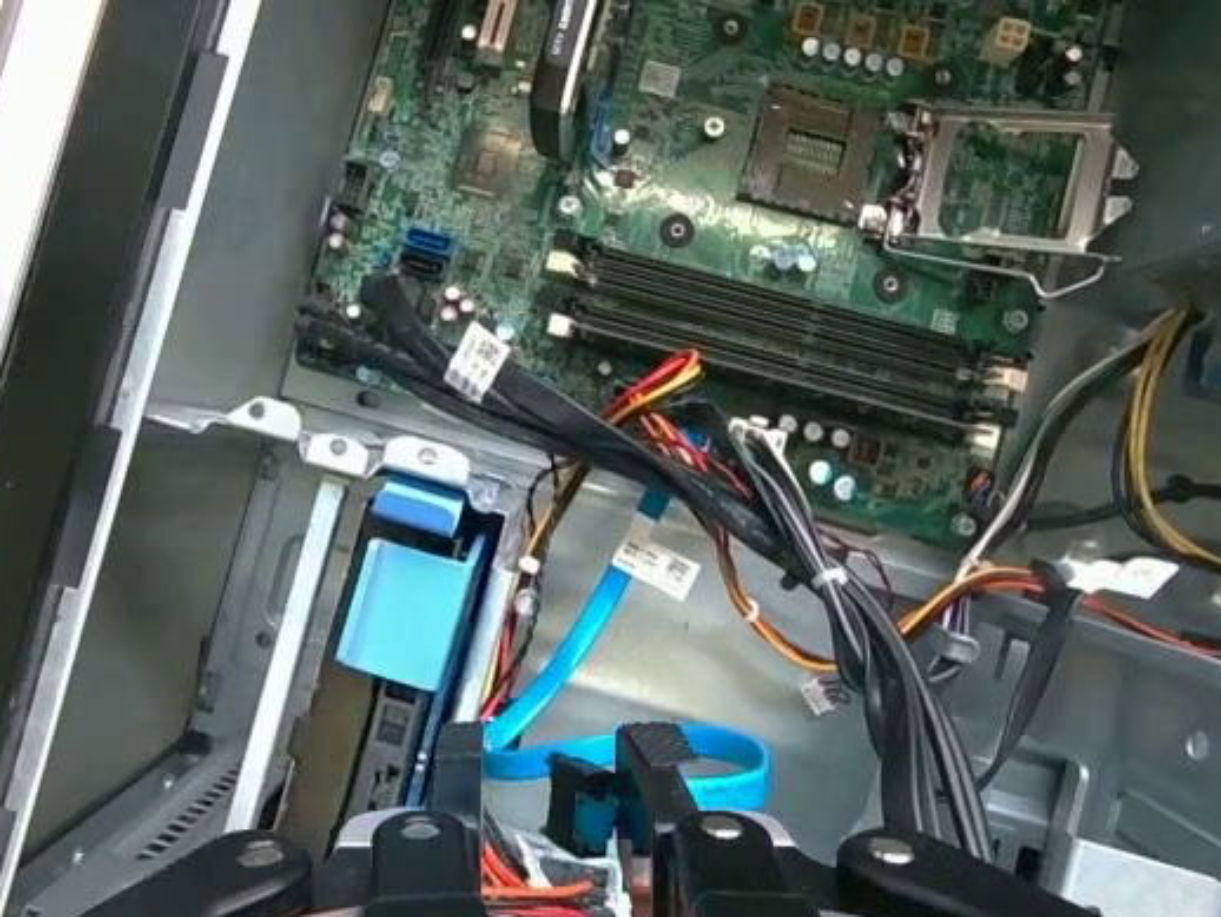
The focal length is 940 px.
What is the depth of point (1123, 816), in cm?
20.7
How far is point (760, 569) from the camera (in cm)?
33.0
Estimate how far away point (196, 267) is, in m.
0.235
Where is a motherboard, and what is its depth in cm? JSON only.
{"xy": [781, 116], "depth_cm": 32.4}
